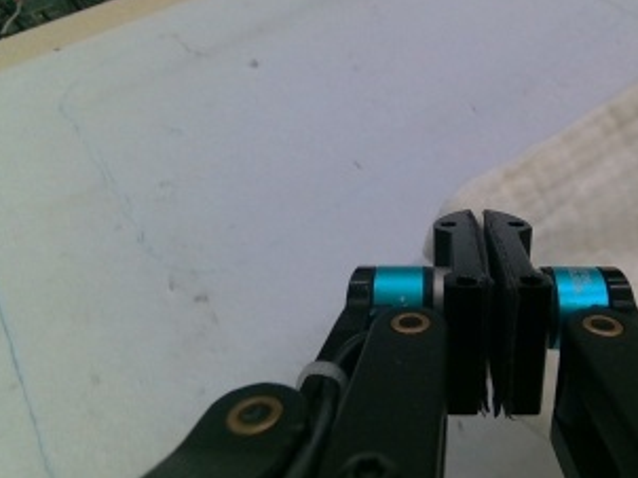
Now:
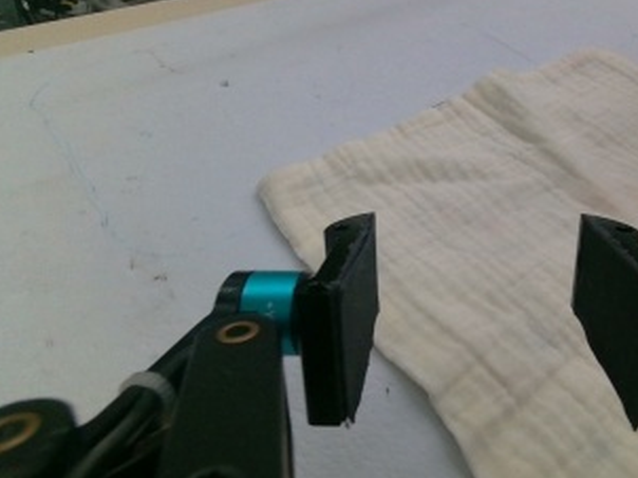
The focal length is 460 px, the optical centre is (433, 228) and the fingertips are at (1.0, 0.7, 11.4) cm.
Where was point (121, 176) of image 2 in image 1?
[154, 182]
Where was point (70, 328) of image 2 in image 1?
[115, 362]
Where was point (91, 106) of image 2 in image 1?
[120, 104]
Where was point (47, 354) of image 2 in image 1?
[94, 392]
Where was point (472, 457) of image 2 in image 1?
out of view
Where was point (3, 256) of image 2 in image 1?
[45, 283]
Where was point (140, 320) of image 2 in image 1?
[184, 349]
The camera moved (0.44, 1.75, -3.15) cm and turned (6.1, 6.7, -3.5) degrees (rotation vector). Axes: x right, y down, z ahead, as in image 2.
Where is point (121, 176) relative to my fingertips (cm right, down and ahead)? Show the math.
Same point in image 1: (154, 182)
Lens distortion: small
Without the rotation = (154, 182) rotated by (-6.1, -6.7, 3.5) degrees = (79, 209)
Disparity in x = 79 - 121 = -42 px
Pixels from centre = 79 - 433 = -354 px
Depth = (focal length * move right - pixels from centre * move ahead) / disparity = (460 * 0.44 - (-354) * (-3.15)) / (-42) = (202.4 - 1115.1) / (-42) = -912.7 / (-42) = 21.7 cm
Right of the camera = (x - centre x) * depth / focal length = (121 - 433) * 21.7 / 460 = -14.7 cm
Down from the camera = (y - centre y) * depth / focal length = (176 - 228) * 21.7 / 460 = -2.5 cm
Offset = (right, down, depth) - fingertips = (-14.7, -2.5, 21.7) - (1.0, 0.7, 11.4) = (-15.7, -3.2, 10.3) cm
If I closed now, would that point be between the fingertips? no
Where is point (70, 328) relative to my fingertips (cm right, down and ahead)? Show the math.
Same point in image 1: (115, 362)
Lens distortion: small
Without the rotation = (115, 362) rotated by (-6.1, -6.7, 3.5) degrees = (3, 409)
Disparity in y = 409 - 328 = 81 px
Pixels from centre = 409 - 228 = 181 px
Depth = (focal length * move down - pixels from centre * move ahead) / disparity = (460 * 1.75 - 181 * (-3.15)) / 81 = (805 - (-570.15)) / 81 = 1375.15 / 81 = 17.0 cm
Right of the camera ≈ -13.6 cm
Down from the camera ≈ 3.7 cm
Offset = (right, down, depth) - fingertips = (-13.6, 3.7, 17.0) - (1.0, 0.7, 11.4) = (-14.6, 3.0, 5.6) cm
If I closed now, would that point be between the fingertips? no
